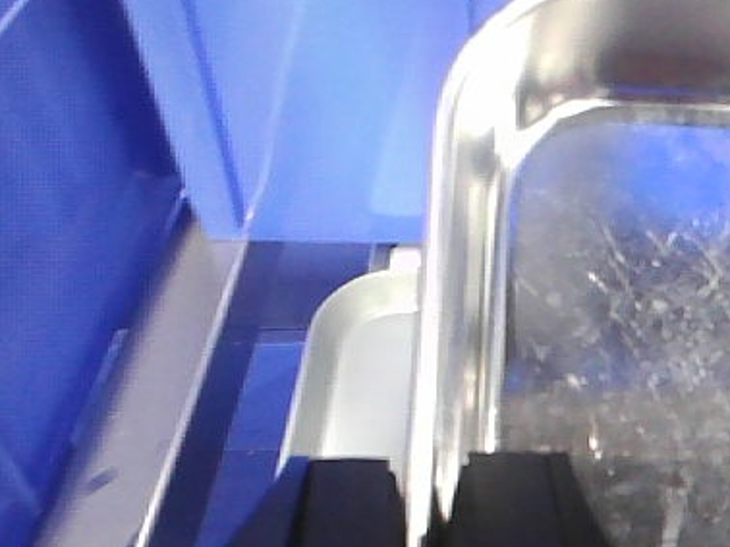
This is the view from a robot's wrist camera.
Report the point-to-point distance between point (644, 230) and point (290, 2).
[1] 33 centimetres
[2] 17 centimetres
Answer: 2
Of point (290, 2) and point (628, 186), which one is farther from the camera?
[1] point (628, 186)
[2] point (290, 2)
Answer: 2
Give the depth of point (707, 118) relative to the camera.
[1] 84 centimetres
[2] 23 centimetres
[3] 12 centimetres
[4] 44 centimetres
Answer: 2
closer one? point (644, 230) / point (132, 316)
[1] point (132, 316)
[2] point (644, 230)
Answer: 2
